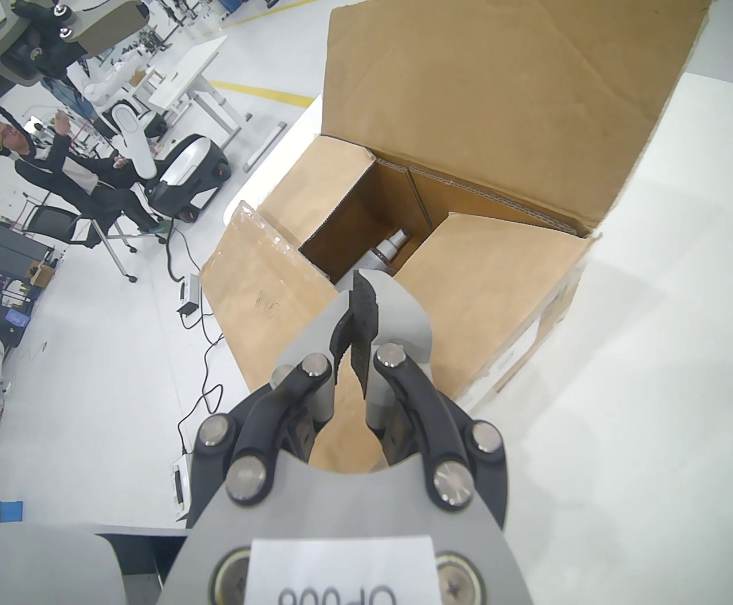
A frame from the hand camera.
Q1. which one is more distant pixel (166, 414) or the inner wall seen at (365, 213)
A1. pixel (166, 414)

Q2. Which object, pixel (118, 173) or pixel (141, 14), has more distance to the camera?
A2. pixel (118, 173)

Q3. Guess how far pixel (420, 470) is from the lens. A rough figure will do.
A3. about 6 centimeters

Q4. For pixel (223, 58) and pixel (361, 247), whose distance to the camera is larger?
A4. pixel (223, 58)

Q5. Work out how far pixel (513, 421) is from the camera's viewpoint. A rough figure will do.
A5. about 26 centimeters

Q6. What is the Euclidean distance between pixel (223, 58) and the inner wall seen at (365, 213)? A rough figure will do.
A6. about 523 centimeters

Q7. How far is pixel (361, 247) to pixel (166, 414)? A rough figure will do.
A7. about 157 centimeters

